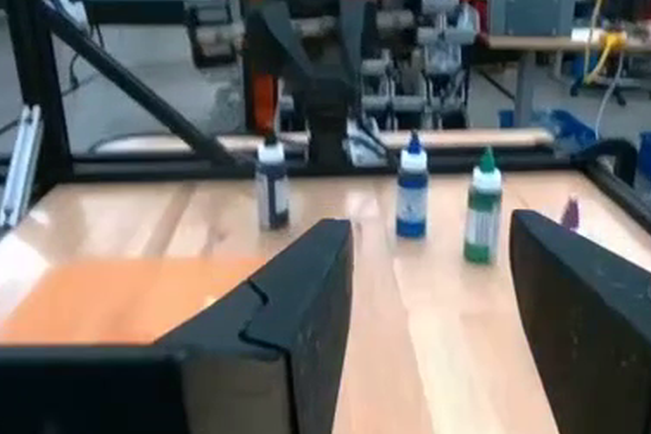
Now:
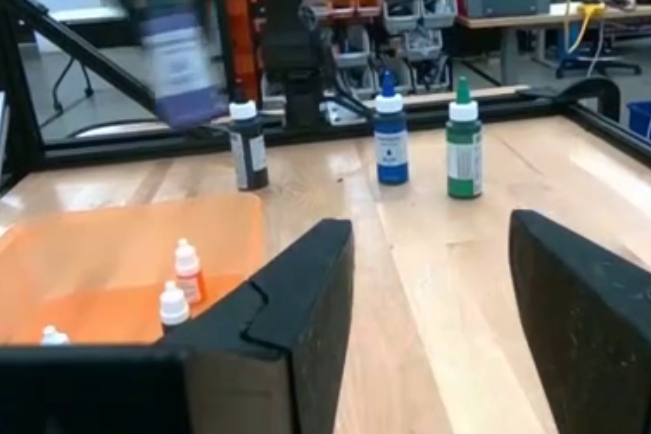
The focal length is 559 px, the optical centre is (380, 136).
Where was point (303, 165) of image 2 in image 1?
[322, 203]
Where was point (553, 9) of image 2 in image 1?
[575, 34]
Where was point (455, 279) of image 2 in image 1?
[467, 358]
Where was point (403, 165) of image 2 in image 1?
[422, 222]
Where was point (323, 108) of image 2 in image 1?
[346, 145]
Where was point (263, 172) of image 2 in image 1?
[284, 213]
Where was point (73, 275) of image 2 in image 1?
[101, 317]
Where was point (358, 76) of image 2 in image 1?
[374, 84]
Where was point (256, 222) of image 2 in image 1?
hidden
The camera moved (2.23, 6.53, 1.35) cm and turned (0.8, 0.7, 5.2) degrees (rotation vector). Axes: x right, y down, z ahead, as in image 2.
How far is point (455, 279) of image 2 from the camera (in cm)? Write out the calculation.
Match in image 1: (467, 358)
Lens distortion: small
With the camera's turn undone = (467, 358) rotated by (-0.8, -0.7, -5.2) degrees = (481, 358)
Parallax in y = 358 - 279 = 79 px
Pixels from centre = 358 - 136 = 222 px
Depth = (focal length · move down - pixels from centre · move ahead) / parallax = (559 · 6.53 - 222 · 1.35) / 79 = (3650.27 - 299.7) / 79 = 3350.57 / 79 = 42.4 cm
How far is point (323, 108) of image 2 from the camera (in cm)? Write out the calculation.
Match in image 1: (346, 145)
Lens distortion: small
With the camera's turn undone = (346, 145) rotated by (-0.8, -0.7, -5.2) degrees = (340, 156)
Parallax in y = 156 - 108 = 48 px
Pixels from centre = 156 - 136 = 20 px
Depth = (focal length · move down - pixels from centre · move ahead) / parallax = (559 · 6.53 - 20 · 1.35) / 48 = (3650.27 - 27) / 48 = 3623.27 / 48 = 75.5 cm
